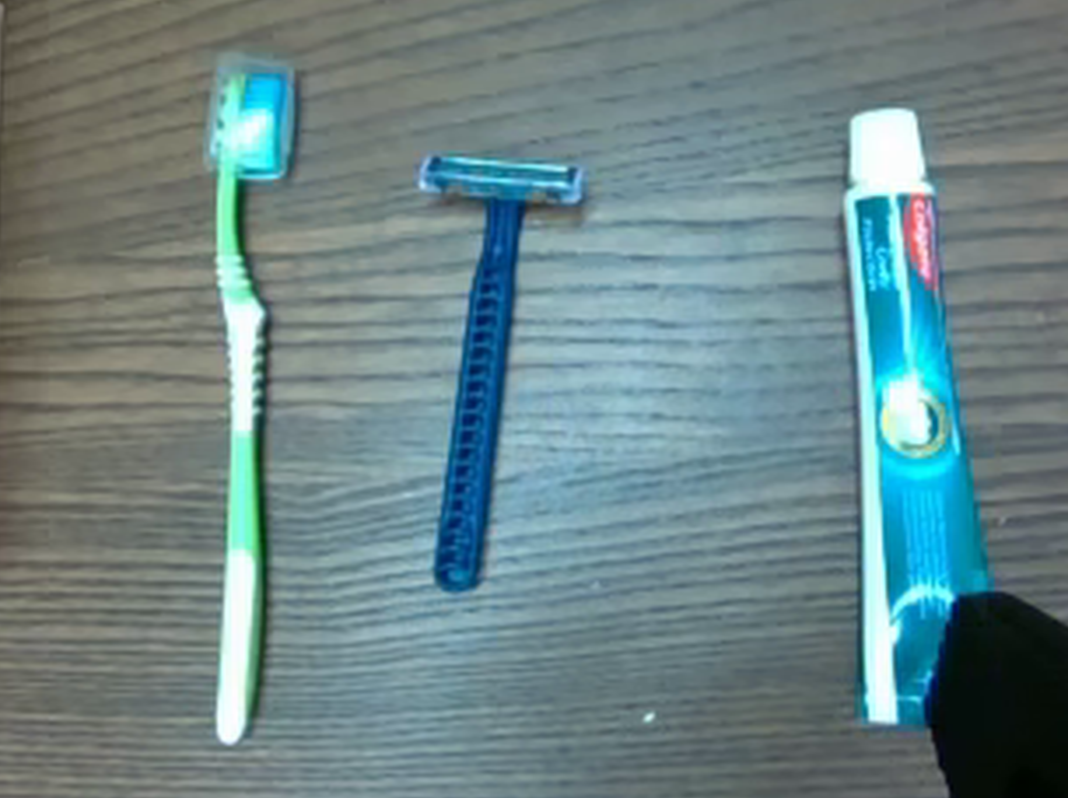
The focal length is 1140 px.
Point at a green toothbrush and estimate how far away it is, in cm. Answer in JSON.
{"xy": [239, 407], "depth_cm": 31.5}
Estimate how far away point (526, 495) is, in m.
0.30
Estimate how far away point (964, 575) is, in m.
0.26
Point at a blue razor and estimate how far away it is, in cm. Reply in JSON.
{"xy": [477, 376], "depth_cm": 30.2}
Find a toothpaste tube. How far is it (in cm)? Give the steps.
Location: (905, 460)
Edge pixels: (908, 113), (926, 714)
Apparent size = sqrt((926 - 908)^2 + (714 - 113)^2) = 601 px
Actual size: about 14.2 cm
Depth = focal length * actual size / apparent size = 1140 * 14.2 / 601 = 26.9 cm
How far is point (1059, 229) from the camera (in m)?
0.28
